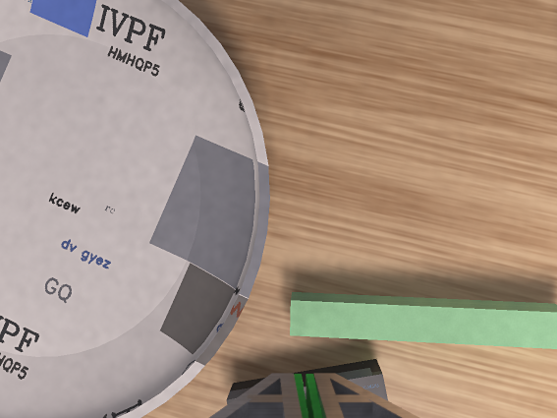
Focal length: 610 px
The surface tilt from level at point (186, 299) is 23°.
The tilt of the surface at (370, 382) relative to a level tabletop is 1°.
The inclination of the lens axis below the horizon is 87°.
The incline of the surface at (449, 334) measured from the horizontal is 0°.
